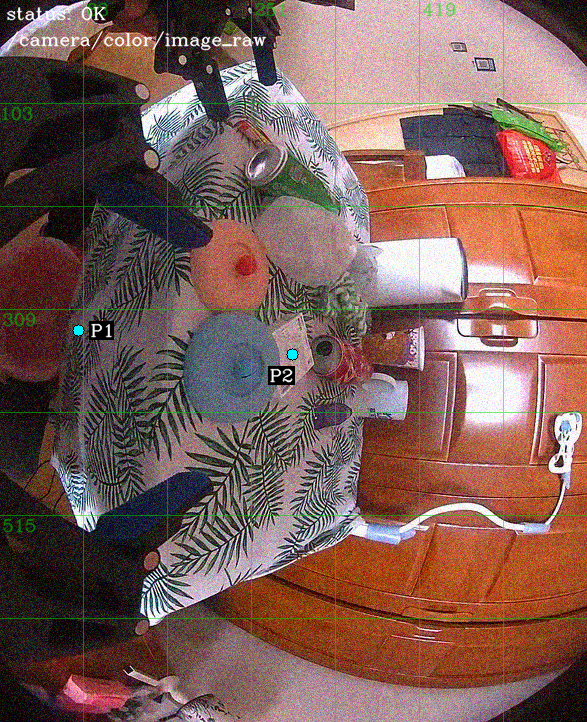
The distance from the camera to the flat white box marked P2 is twelve inches.
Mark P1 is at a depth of fourteen inches.
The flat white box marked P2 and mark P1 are thirteen inches apart.
